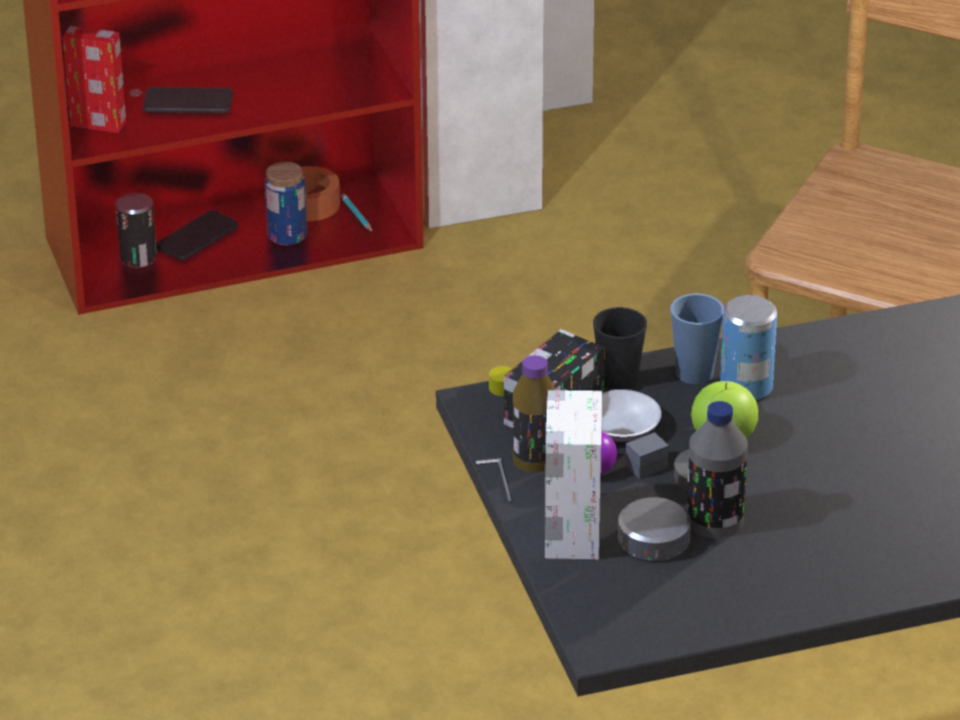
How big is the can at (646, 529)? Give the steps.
True span ≈ 8.3 cm
Edges: (618, 529), (689, 529)
Span in pixels = 689 - 618 = 71 px
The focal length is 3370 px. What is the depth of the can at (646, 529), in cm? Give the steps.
Depth = focal length · true span / span in pixels = 3370 · 8.3 / 71 = 394.0 cm
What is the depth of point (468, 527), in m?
5.430
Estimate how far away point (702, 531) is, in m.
4.004
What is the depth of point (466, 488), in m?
5.512
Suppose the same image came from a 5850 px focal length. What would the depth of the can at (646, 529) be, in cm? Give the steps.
Depth = focal length · true span / span in pixels = 5850 · 8.3 / 71 = 683.9 cm
